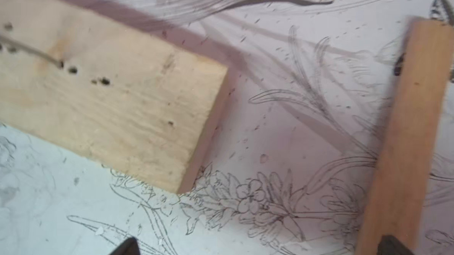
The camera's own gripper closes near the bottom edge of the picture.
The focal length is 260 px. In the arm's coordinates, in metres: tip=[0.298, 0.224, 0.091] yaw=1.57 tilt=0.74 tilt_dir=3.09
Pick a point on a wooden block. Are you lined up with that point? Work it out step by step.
Wooden block: at (132, 112)
Spot straight below the gripper: (254, 220)
Gap right in the image ≈ -0.076 m
Gap up in the image ≈ 0.061 m
Image right, in the arm's axes = (cos(yaw), sin(yaw)) = (cos(1.57), sin(1.57)) = (0.001, 1.000)
Image up, in the arm's axes = (-sin(yaw), cos(yaw)) = (-1.000, 0.001)
Move = gap right * image right + gap up * image up = -0.076 * (0.001, 1.000) + 0.061 * (-1.000, 0.001) = (-0.061, -0.076) m
New position = tip + move = (0.298, 0.224) + (-0.061, -0.076) = (0.237, 0.148) m
Length of the move = sqrt((-0.061)^2 + (-0.076)^2) = 0.097 m
Lined up (within 0.02 m)? 0.097 >= 0.02, so no
